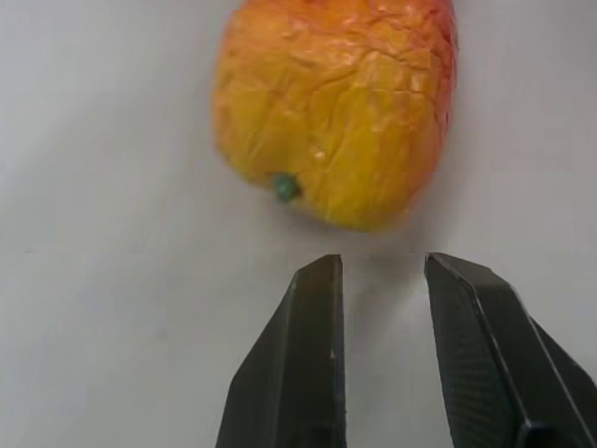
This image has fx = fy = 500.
Tell me how far into the scene the point at x=339, y=176 sits, measured from the camera. Give it in inches.

3.7

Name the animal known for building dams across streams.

Beavers are known for building dams across streams.

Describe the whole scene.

A wrinkled, rounded object in yellow, orange and red, resembling a fruit, sits on a plain pale surface near the top of the view. Two dark gripper fingers reach in from the bottom edge, and the rest of the surface is mostly empty.

how far away is the mango @ x=334, y=94 from the camera in this shot
Give it in inches.

3.7

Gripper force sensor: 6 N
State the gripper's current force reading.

6 N

If I'm looking through this camera, how far away is the point at x=277, y=142, in inches?

3.9

The point at x=429, y=322 from the mango @ x=334, y=94, distance, in inches?

2.0

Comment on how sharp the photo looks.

The photo looks somewhat soft and blurry, without crisp fine detail.

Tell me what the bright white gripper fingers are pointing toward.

The gripper fingers are actually dark, nearly black, and they point toward the yellow and orange fruit-like object.

